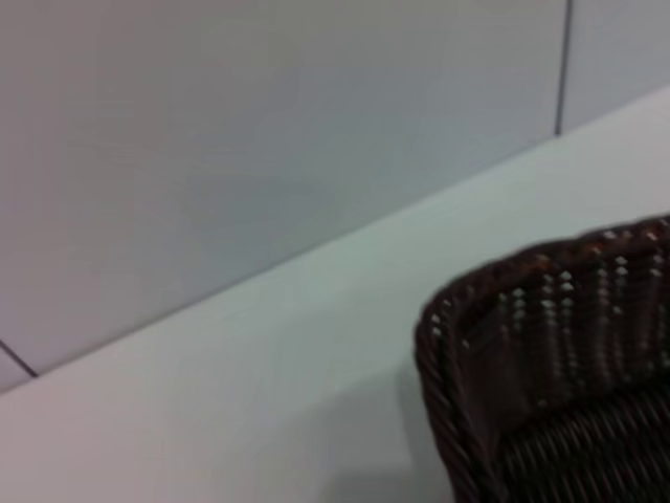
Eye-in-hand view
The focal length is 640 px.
Could you estimate how far the surface at (663, 315) is from the camera? Answer in a sentence.
Answer: From the lens, the surface at (663, 315) is about 17.9 inches away.
Could you estimate how far the surface at (151, 465) is from the camera? Answer in a sentence.
Answer: From the lens, the surface at (151, 465) is about 19.6 inches away.
Could you estimate how far the surface at (260, 255) is from the camera? Answer in a sentence.
Answer: From the lens, the surface at (260, 255) is about 23.3 inches away.
